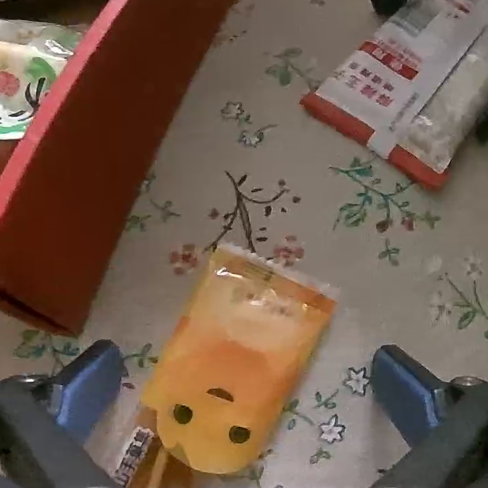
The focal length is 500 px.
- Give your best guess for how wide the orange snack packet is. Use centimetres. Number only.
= 4.2
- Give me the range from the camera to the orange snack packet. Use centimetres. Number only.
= 14.7
